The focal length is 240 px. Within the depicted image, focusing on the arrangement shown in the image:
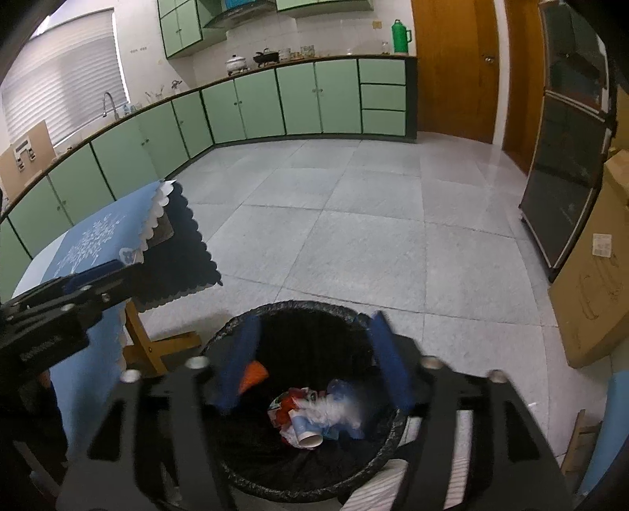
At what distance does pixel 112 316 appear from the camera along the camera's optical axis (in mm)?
194

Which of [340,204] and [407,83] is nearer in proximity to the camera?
[340,204]

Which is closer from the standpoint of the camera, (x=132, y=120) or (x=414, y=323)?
(x=414, y=323)

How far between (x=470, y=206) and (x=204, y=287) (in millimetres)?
1272

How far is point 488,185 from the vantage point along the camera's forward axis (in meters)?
1.208

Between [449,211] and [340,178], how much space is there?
0.655m

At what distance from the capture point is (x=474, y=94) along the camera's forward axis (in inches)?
61.22

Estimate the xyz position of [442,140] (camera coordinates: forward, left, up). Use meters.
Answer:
(1.837, -1.178, 1.093)

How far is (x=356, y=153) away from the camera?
5.441 ft

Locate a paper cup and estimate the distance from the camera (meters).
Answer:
(309, 434), 0.366 meters

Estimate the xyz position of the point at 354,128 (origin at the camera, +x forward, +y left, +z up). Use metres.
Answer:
(1.833, -0.331, 1.100)

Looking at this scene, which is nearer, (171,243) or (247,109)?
(171,243)

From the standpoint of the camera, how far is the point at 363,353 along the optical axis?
0.368m

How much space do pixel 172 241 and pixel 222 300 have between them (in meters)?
0.332

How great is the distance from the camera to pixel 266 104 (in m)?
1.871

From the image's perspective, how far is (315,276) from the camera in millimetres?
851

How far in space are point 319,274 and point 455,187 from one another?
0.999 meters

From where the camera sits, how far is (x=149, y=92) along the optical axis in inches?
66.02
